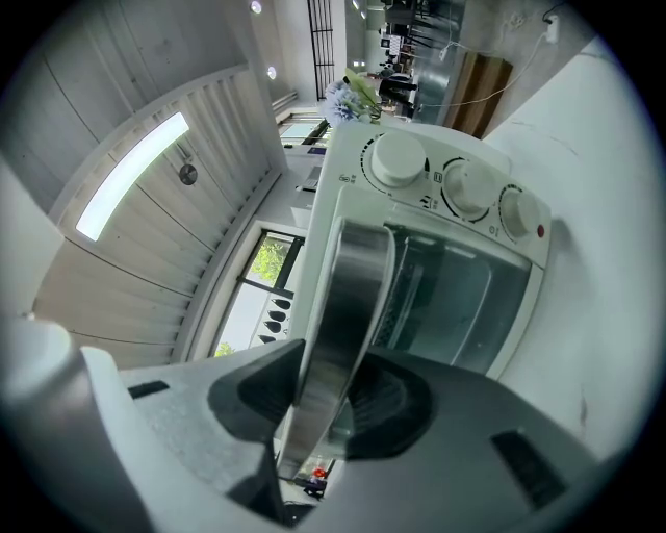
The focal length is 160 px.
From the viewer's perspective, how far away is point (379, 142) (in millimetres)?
90

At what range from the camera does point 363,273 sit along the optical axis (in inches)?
2.38

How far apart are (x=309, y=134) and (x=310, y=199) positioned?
10.985 feet

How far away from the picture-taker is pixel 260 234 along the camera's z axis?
265.0cm

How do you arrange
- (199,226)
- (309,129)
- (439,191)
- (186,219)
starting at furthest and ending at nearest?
(309,129), (199,226), (186,219), (439,191)

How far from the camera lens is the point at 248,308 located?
216.8cm

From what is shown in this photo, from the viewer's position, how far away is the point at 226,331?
80.21 inches

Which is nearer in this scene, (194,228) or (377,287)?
(377,287)

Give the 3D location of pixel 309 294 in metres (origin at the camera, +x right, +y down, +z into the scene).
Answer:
(-0.014, 0.024, 0.132)

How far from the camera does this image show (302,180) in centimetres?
268.2

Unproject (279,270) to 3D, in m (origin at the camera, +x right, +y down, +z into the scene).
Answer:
(-0.735, 0.061, 2.406)

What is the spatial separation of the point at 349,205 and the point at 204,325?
8.123ft

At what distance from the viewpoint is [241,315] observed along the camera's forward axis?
2.130 meters

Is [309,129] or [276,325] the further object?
[309,129]

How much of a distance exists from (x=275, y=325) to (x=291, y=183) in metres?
2.418

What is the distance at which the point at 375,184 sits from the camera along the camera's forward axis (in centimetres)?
10.8

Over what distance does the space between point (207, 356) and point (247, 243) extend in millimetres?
1865

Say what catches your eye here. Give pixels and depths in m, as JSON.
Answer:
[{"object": "metal door handle", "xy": [349, 301], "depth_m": 0.062}]
